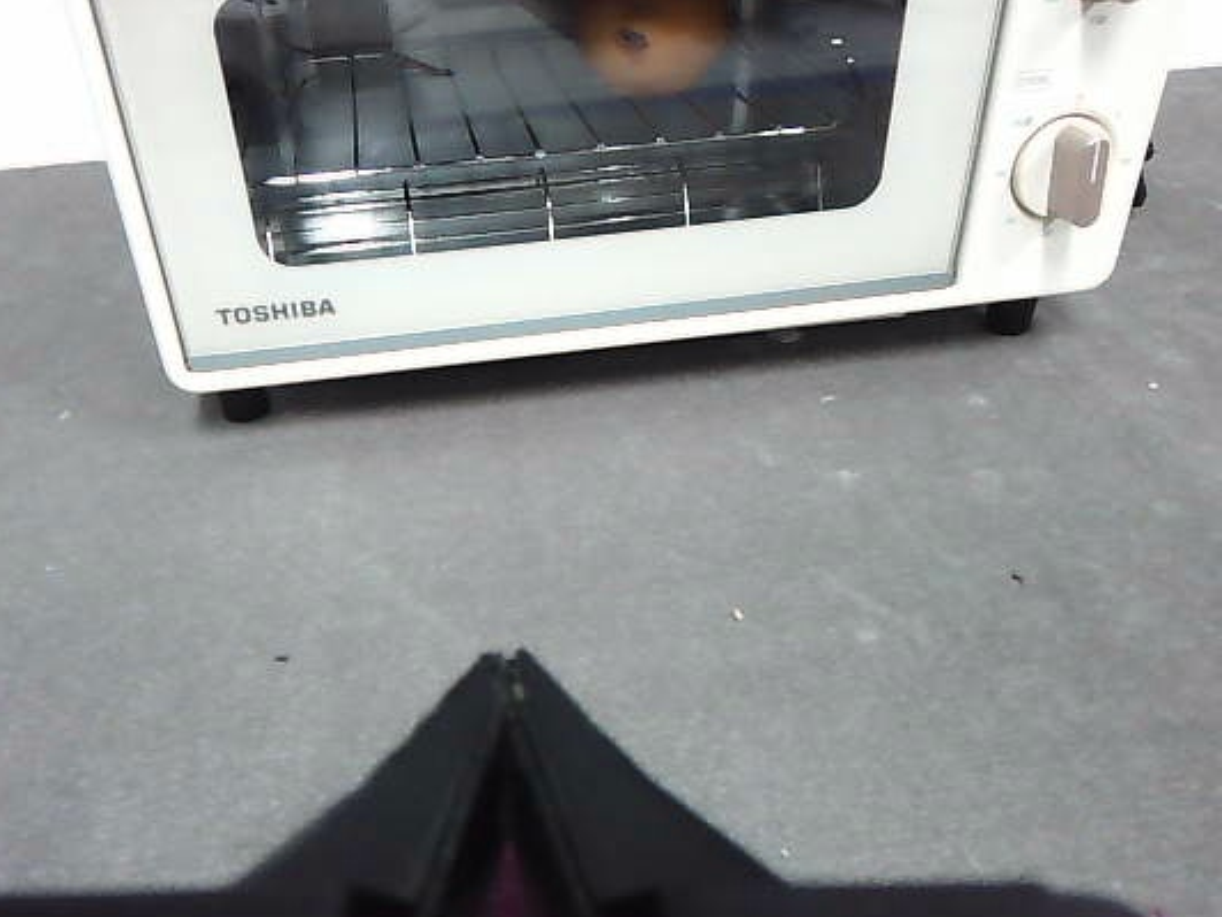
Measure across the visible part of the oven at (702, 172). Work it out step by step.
Real span ≈ 36.4 cm
Endpoints: (109, 172), (1145, 172)
Span in the image = 1145 - 109 = 1036 px
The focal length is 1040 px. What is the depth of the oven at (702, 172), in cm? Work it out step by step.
Depth = focal length × real span / span in the image = 1040 × 36.4 / 1036 = 36.5 cm
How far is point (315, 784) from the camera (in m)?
0.267
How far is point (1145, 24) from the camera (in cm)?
35.0
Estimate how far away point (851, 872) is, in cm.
23.7
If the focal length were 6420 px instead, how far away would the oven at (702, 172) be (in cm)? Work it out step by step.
Depth = focal length × real span / span in the image = 6420 × 36.4 / 1036 = 225.6 cm
